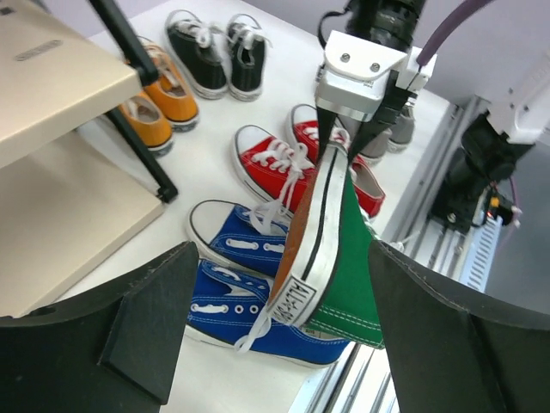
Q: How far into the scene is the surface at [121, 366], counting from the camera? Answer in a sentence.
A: The estimated depth of the surface at [121, 366] from the camera is 8.1 centimetres.
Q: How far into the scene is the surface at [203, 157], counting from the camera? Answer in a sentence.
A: The estimated depth of the surface at [203, 157] from the camera is 55.9 centimetres.
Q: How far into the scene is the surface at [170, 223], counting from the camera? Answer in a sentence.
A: The estimated depth of the surface at [170, 223] from the camera is 48.2 centimetres.
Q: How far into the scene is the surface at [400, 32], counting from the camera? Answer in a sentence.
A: The estimated depth of the surface at [400, 32] from the camera is 26.7 centimetres.
